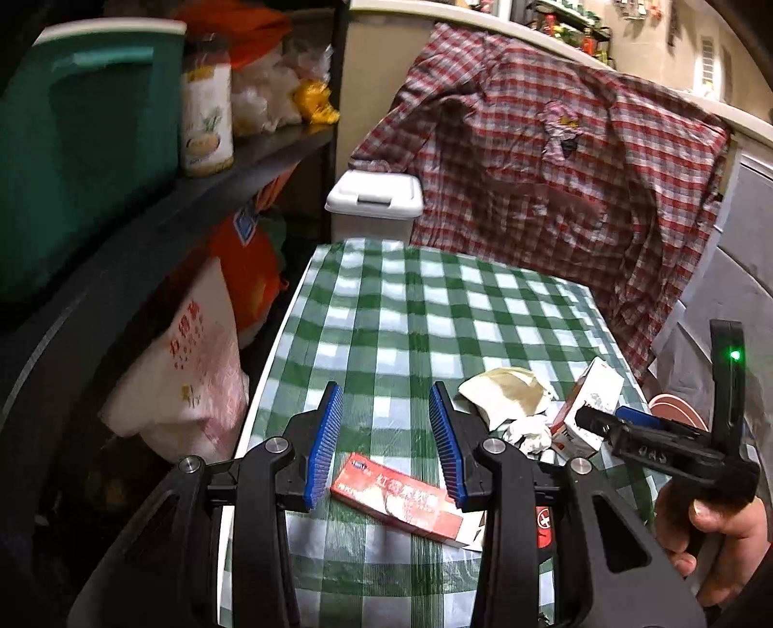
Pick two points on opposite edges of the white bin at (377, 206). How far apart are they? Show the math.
Physical size ≈ 19.2 cm
Edge pixels: (325, 205), (423, 208)
Apparent size = √((423 − 325)² + (208 − 205)²) = 98 px
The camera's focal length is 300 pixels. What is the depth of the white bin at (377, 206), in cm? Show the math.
Distance from the camera = focal length × physical size ÷ apparent size = 300 × 19.2 ÷ 98 = 58.8 cm
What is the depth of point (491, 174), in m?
0.639
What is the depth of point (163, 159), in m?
0.176
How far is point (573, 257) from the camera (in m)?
0.623
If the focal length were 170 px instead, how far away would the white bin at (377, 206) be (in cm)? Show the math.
Distance from the camera = focal length × physical size ÷ apparent size = 170 × 19.2 ÷ 98 = 33.3 cm
